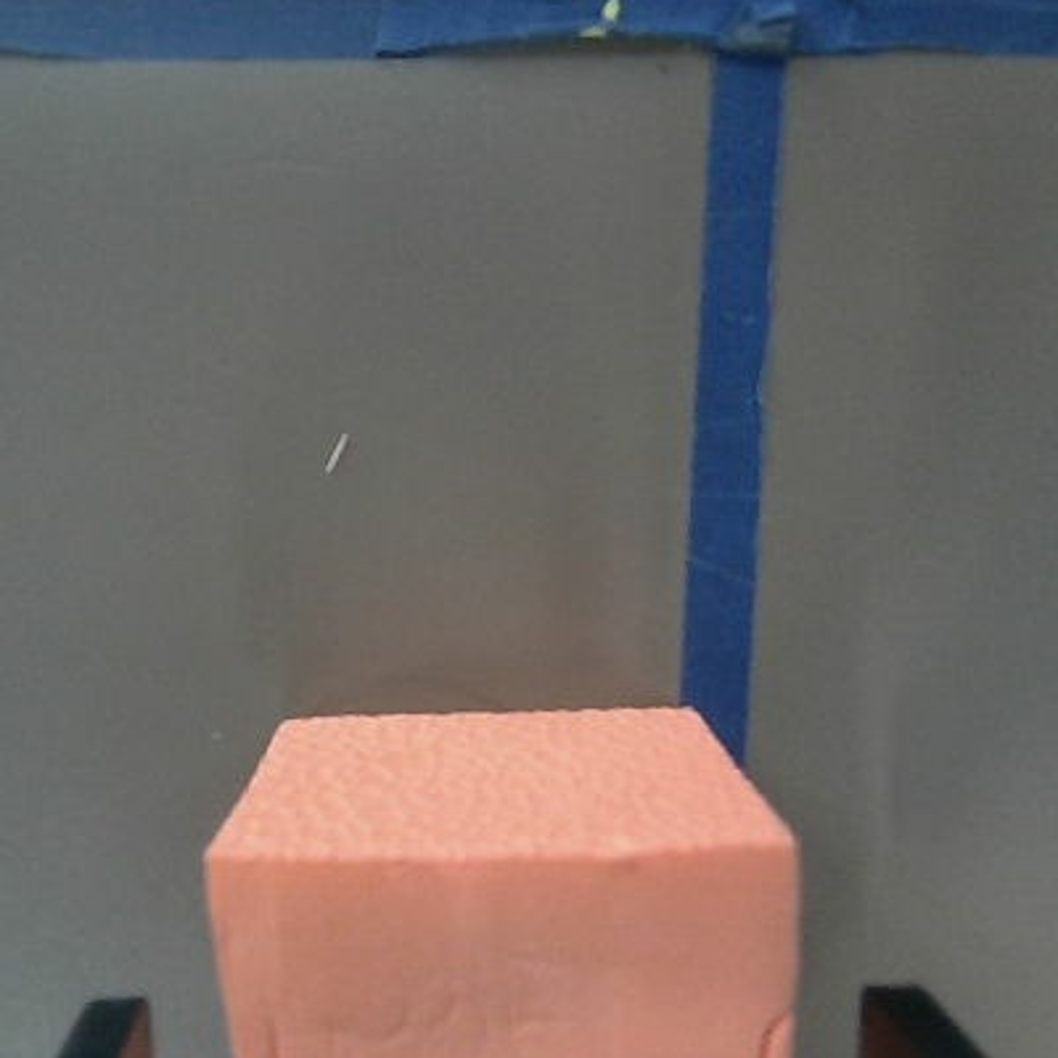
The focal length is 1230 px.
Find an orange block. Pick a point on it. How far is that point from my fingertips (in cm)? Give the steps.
Where the fingertips would meet: at (498, 1028), depth ~ 16.0 cm
Orange block: at (503, 932), depth ~ 12.1 cm
Forward = object depth - fingertip depth = 12.1 - 16.0 = -3.9 cm
Right of the fingertips ~ -0.3 cm
Down from the fingertips ~ -2.4 cm
Distance = sqrt(forward**2 + right**2 + down**2) = sqrt((-3.9)**2 + (-0.3)**2 + (-2.4)**2) = 4.6 cm
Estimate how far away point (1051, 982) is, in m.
0.182
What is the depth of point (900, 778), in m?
0.179
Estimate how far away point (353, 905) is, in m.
0.121
